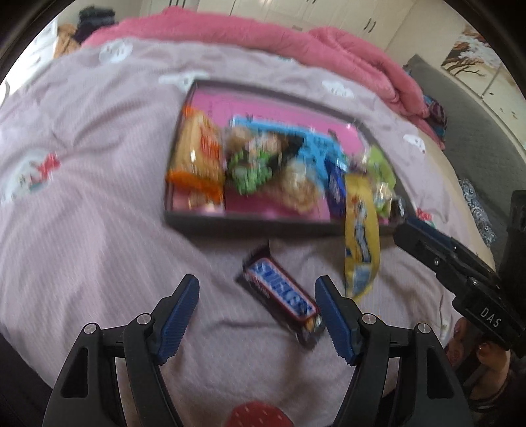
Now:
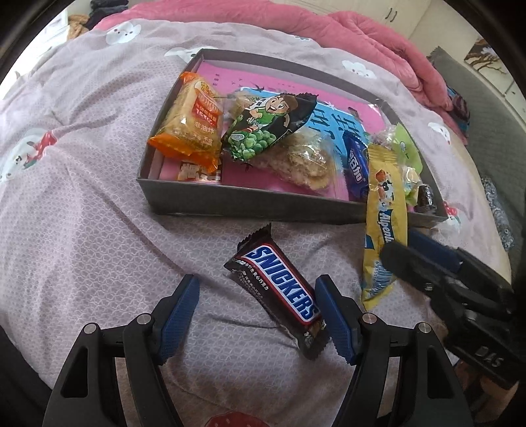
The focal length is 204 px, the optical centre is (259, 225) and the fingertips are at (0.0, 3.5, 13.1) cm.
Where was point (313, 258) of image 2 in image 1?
[304, 266]
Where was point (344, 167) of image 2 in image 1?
[325, 189]
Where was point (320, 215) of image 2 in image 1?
[307, 232]
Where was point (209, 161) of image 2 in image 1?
[216, 192]
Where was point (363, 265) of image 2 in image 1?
[345, 270]
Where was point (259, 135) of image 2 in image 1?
[259, 173]
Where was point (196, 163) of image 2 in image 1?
[204, 192]
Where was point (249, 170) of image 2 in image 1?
[247, 197]
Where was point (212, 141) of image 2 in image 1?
[218, 175]
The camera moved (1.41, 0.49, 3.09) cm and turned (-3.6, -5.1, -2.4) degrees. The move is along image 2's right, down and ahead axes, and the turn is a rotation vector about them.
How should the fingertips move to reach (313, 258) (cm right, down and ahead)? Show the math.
In image 1: (304, 266)
Lens distortion: small
Corrected for the turn = (304, 266) rotated by (3.6, 5.1, 2.4) degrees = (321, 256)
Disparity in x = 321 − 313 = 8 px, too small to triangulate
Depth by eye ≈ 13.4 cm
Right of the camera ≈ 3.7 cm
Down from the camera ≈ 2.3 cm
Offset = (right, down, depth) − fingertips = (3.7, 2.3, 13.4) − (0.0, 3.5, 13.1) = (3.7, -1.2, 0.3) cm
Is that point where the fingertips would close? maybe
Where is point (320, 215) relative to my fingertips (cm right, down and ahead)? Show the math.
In image 1: (307, 232)
Lens distortion: small
Corrected for the turn = (307, 232) rotated by (3.6, 5.1, 2.4) degrees = (327, 222)
Disparity in x = 327 − 320 = 7 px, too small to triangulate
Depth by eye ≈ 13.5 cm
Right of the camera ≈ 4.2 cm
Down from the camera ≈ -0.6 cm
Offset = (right, down, depth) − fingertips = (4.2, -0.6, 13.5) − (0.0, 3.5, 13.1) = (4.2, -4.1, 0.4) cm
Is that point where the fingertips would close? no
